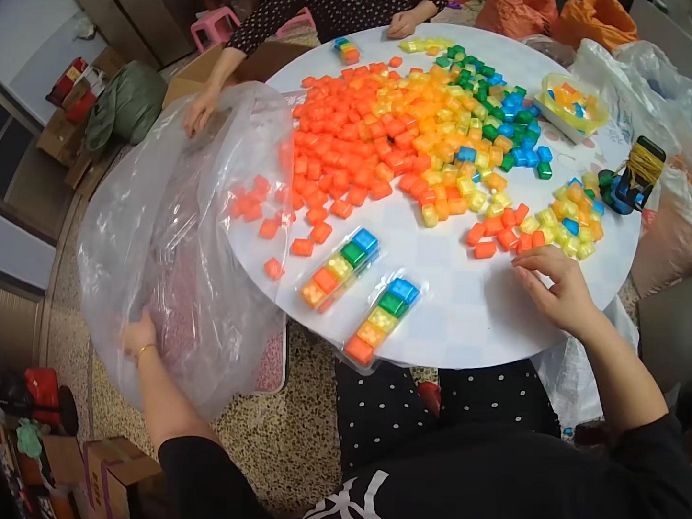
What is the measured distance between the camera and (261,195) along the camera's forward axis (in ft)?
1.486

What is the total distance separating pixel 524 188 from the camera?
0.390 m

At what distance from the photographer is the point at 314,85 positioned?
1.770 feet

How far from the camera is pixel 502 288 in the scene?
1.109ft

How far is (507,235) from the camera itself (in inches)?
13.91

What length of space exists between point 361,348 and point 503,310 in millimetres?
184

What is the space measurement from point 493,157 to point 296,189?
0.308m

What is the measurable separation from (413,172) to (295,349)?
2.513 feet

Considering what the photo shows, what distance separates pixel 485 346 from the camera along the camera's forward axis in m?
0.321

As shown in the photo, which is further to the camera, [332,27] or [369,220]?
[332,27]

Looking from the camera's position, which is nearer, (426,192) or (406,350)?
(406,350)

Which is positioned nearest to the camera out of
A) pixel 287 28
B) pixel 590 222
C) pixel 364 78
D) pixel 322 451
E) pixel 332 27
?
pixel 590 222

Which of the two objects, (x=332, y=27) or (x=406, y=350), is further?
(x=332, y=27)

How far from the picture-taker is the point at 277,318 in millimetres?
475

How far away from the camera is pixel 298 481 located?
31.61 inches

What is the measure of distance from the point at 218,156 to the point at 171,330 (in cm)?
36.8

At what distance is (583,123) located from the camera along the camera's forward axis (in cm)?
35.7

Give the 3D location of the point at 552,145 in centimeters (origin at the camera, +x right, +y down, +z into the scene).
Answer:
(36.5, -20.6, 39.9)

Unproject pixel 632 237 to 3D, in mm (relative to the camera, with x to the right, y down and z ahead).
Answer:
(481, -38, 315)

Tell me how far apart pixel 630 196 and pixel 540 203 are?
17.1 centimetres

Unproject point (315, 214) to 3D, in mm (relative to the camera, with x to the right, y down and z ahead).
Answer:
(-44, -64, 420)

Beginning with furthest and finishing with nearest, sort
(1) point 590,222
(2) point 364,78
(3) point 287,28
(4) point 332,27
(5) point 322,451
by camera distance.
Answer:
(3) point 287,28 > (5) point 322,451 > (4) point 332,27 > (2) point 364,78 > (1) point 590,222

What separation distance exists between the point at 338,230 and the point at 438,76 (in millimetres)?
354
